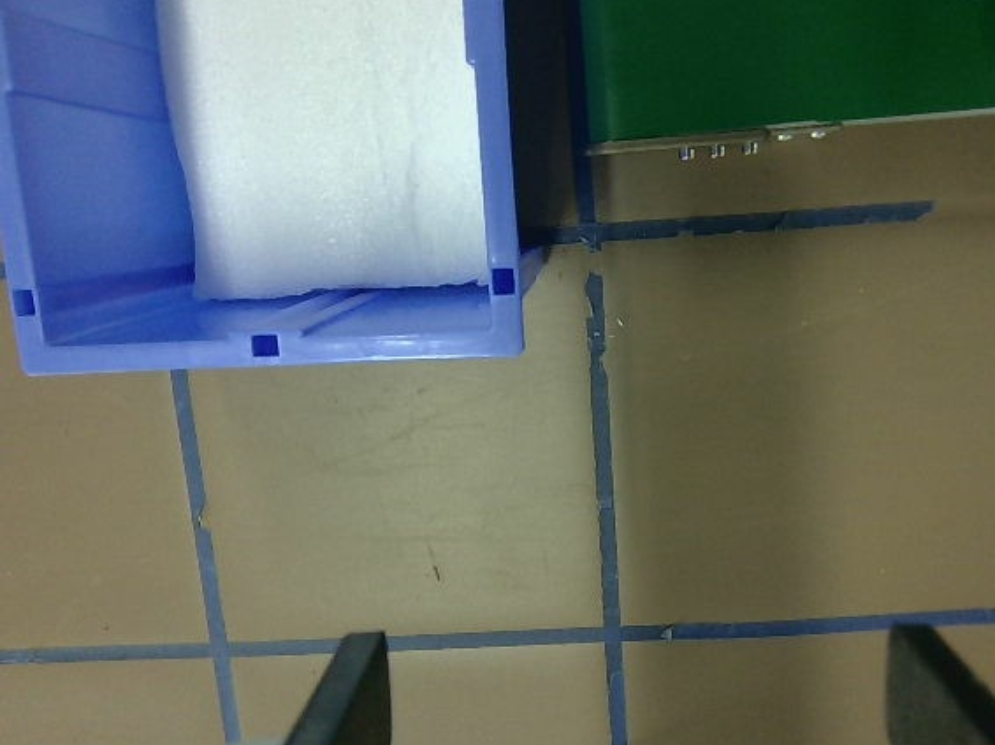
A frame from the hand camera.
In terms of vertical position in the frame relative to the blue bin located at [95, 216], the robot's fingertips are further down.
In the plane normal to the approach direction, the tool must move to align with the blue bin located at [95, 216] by 22cm to the left and 10cm up.
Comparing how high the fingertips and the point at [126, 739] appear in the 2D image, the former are higher.
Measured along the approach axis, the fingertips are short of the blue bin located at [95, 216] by 21cm.
